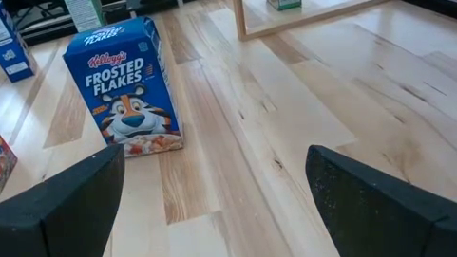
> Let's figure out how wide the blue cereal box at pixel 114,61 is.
around 0.076 m
